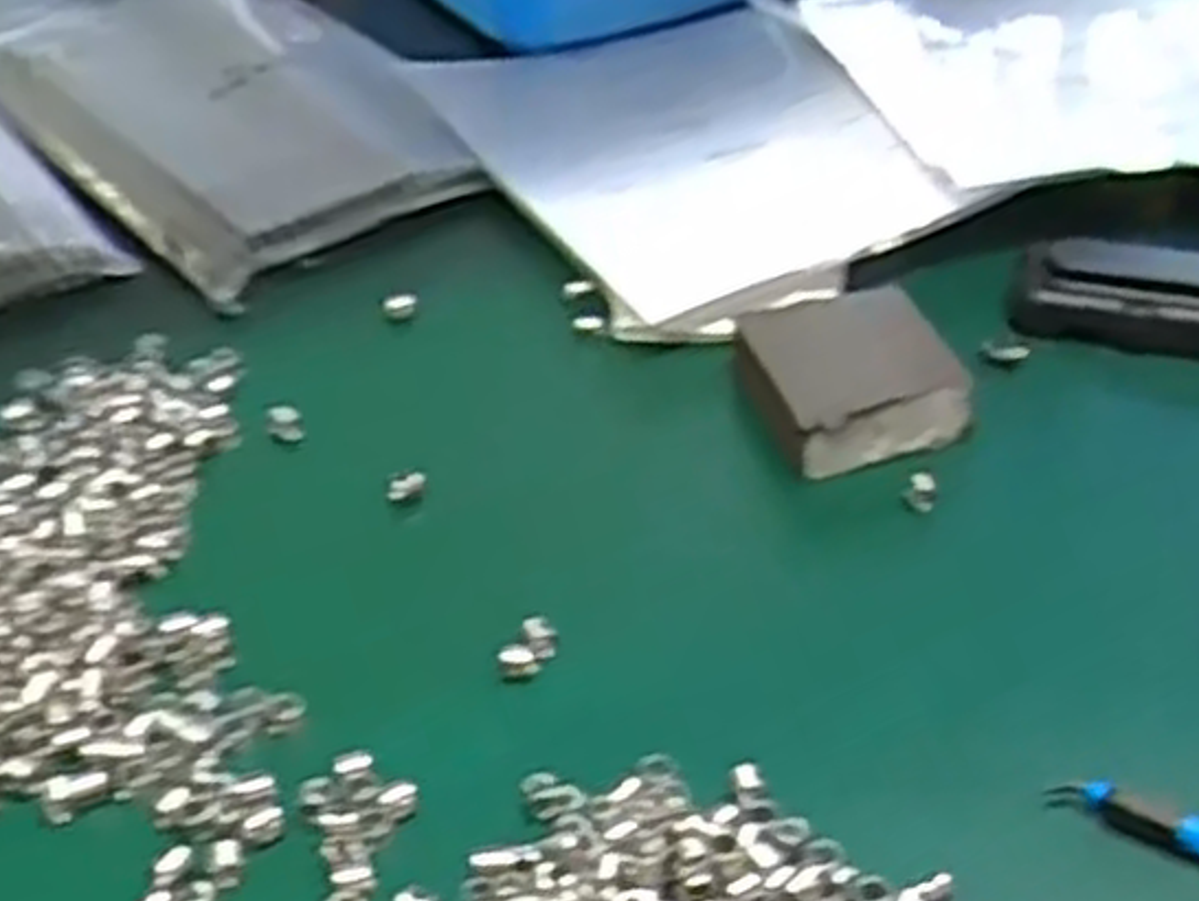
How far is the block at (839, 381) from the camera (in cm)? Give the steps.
Edge pixels: (751, 405), (953, 351)
Physical size ≈ 7.9 cm
Size in the image = √((953 − 751)² + (405 − 351)²) = 209 px
Focal length ≈ 1560 px
Distance from the camera = focal length × physical size / size in the image = 1560 × 7.9 / 209 = 59.0 cm
